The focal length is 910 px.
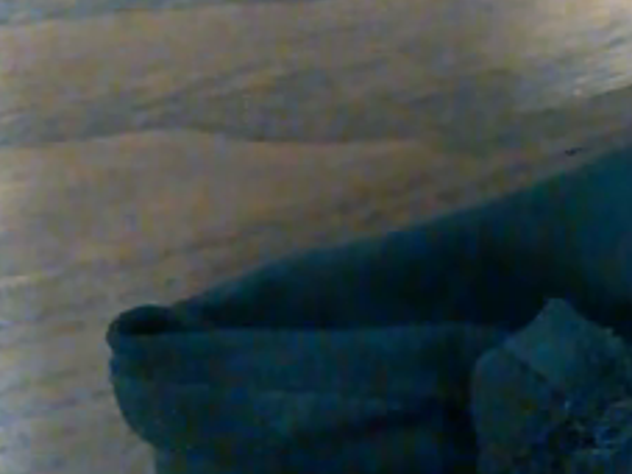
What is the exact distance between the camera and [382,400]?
0.359 ft

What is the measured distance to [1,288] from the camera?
120 millimetres

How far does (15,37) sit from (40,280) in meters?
0.030

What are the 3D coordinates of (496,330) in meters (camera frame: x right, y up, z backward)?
(0.022, -0.011, -0.109)

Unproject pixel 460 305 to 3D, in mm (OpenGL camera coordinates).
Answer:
(18, -8, -110)

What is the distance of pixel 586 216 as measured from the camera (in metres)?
0.108

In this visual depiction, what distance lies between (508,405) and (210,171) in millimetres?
47

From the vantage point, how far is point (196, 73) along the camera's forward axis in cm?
11.7

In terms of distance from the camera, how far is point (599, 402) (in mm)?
105

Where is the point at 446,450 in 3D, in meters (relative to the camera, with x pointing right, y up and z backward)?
(0.016, -0.025, -0.108)

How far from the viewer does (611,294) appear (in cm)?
10.8

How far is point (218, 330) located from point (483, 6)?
2.03 inches

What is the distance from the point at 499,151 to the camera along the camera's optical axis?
0.113 meters

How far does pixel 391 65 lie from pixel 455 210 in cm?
2.0

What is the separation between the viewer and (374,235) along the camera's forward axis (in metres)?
0.113

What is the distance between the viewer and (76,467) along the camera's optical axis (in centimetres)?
12.0
